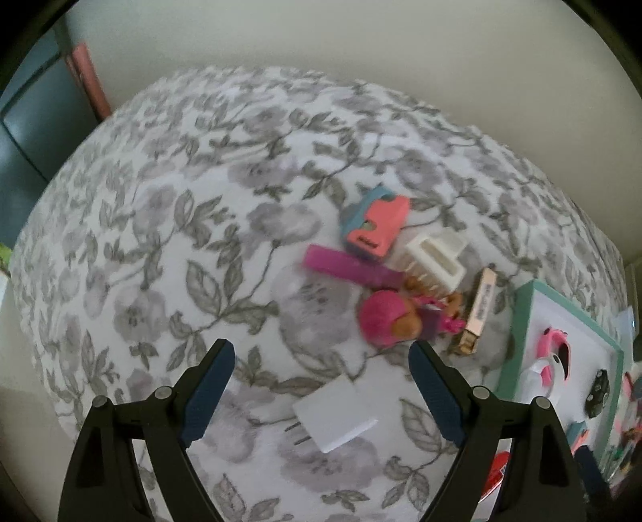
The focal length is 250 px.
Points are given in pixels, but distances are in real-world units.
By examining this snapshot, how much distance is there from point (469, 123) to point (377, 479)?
19.28 inches

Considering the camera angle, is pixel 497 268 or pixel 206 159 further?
pixel 206 159

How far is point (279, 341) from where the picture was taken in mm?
182

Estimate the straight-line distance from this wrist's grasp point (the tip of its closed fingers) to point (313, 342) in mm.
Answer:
54

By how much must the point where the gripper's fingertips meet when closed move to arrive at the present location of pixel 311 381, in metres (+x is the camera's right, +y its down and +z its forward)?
(-0.006, 0.043, 0.041)

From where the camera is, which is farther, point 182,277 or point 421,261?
point 182,277

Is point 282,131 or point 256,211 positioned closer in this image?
point 256,211

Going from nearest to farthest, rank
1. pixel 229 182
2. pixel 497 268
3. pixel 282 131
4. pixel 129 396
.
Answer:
1. pixel 129 396
2. pixel 497 268
3. pixel 229 182
4. pixel 282 131

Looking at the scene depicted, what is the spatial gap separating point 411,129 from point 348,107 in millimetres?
97

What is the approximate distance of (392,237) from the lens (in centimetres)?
19.8

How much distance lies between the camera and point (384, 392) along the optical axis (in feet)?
0.549

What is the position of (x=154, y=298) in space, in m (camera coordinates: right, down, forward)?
(-0.154, 0.020, 0.192)

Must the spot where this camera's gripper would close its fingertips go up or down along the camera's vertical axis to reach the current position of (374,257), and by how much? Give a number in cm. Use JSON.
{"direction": "up", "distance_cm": 5.0}

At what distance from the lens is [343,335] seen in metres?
0.184

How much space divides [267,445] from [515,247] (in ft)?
1.021

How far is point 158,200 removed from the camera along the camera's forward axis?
0.232 metres

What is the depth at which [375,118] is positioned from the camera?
286 mm

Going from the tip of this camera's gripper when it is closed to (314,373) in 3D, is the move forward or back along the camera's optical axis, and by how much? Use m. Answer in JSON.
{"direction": "forward", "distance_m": 0.043}

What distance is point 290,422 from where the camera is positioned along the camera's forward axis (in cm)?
15.9

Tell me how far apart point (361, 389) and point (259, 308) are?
10.1cm

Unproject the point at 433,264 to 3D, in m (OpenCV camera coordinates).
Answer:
(0.086, -0.009, 0.174)

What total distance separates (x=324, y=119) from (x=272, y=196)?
150 millimetres

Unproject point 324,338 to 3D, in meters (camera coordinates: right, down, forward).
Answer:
(0.003, 0.047, 0.183)

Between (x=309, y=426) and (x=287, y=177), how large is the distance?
22.5 cm

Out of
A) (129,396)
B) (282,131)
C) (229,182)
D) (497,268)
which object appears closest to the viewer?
(129,396)

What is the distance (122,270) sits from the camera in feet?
0.659

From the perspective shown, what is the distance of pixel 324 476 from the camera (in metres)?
0.142
